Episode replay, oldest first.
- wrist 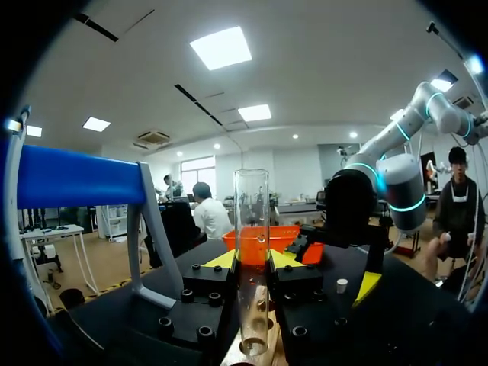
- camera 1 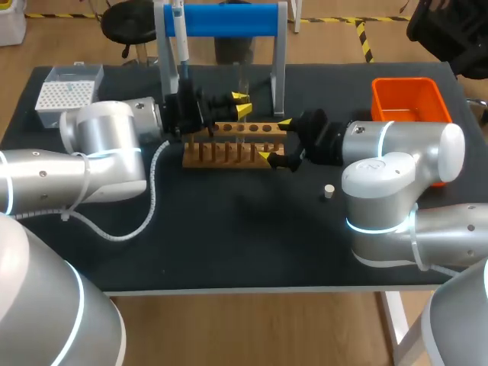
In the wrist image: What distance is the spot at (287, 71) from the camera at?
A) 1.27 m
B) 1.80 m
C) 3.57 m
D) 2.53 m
B
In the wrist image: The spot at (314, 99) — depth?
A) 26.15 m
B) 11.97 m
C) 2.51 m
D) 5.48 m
C
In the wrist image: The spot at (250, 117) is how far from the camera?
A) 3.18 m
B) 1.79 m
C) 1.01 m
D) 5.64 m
A
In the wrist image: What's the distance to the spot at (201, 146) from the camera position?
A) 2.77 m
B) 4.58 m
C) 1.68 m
B
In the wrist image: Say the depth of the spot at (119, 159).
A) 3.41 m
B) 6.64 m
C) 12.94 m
A
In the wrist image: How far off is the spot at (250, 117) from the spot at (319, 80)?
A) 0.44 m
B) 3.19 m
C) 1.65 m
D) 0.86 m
C
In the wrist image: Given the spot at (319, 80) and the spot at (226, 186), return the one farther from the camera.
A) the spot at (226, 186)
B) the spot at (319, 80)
A
